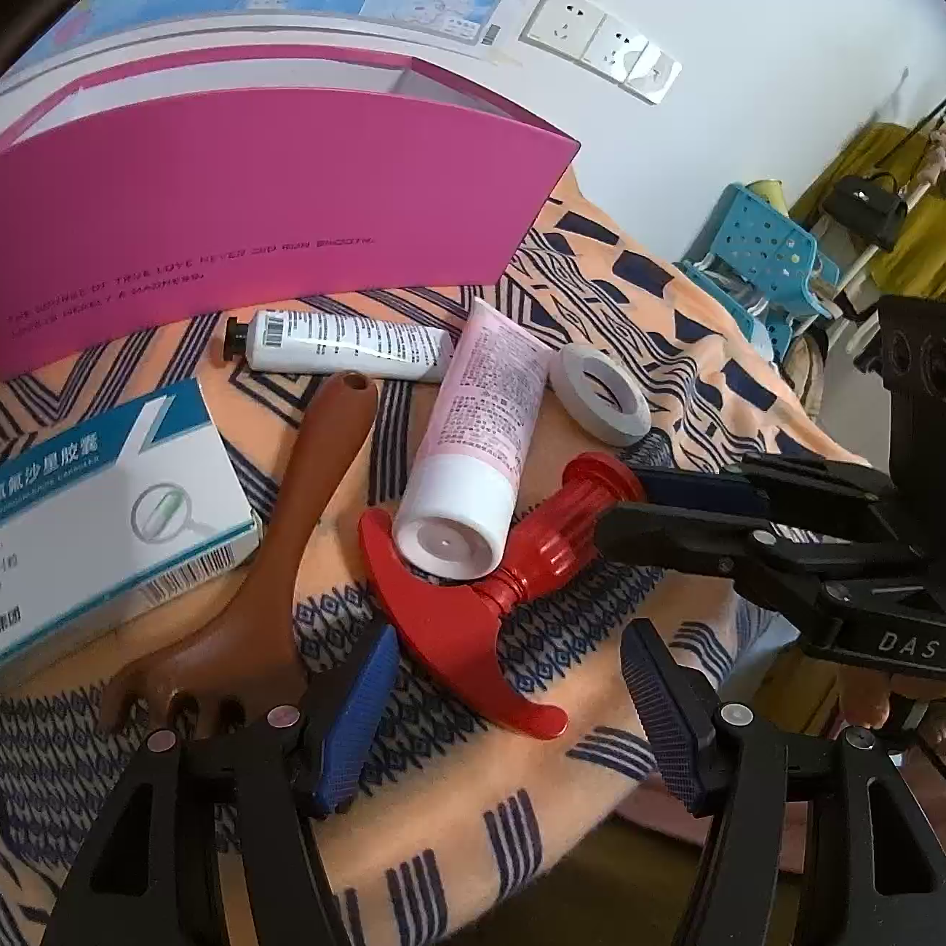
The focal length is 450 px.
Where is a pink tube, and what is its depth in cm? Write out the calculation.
Location: (481, 430)
Endpoints: (426, 429), (525, 458)
Apparent size = √((525 - 426)² + (458 - 429)²) = 103 px
Physical size ≈ 3.3 cm
Depth = focal length · physical size / apparent size = 450 · 3.3 / 103 = 14.4 cm
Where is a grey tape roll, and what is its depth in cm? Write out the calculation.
Location: (603, 393)
Endpoints: (558, 353), (642, 437)
Apparent size = √((642 - 558)² + (437 - 353)²) = 119 px
Physical size ≈ 5.7 cm
Depth = focal length · physical size / apparent size = 450 · 5.7 / 119 = 21.6 cm
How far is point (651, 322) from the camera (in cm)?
31.5
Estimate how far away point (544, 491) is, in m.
0.177
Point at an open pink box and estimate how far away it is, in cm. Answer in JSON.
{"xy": [255, 217], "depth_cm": 13.0}
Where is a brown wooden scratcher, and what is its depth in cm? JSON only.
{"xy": [276, 553], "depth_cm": 11.2}
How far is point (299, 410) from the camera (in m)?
0.151
